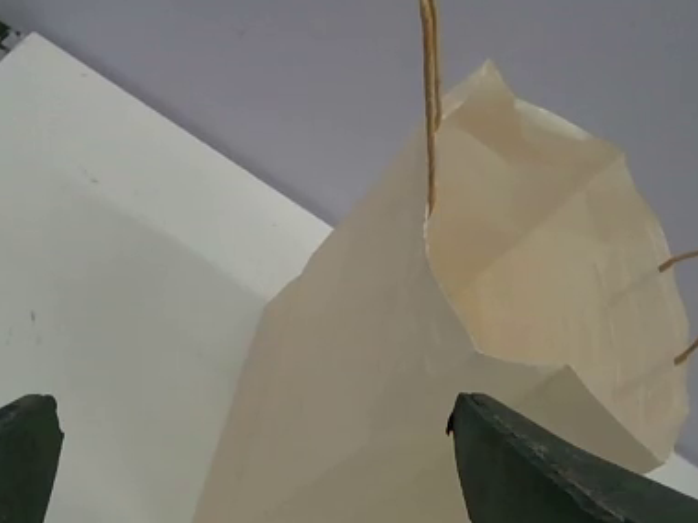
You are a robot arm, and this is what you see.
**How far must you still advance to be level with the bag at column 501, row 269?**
30.3 centimeters

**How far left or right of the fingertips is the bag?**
Right: 17.6 centimeters

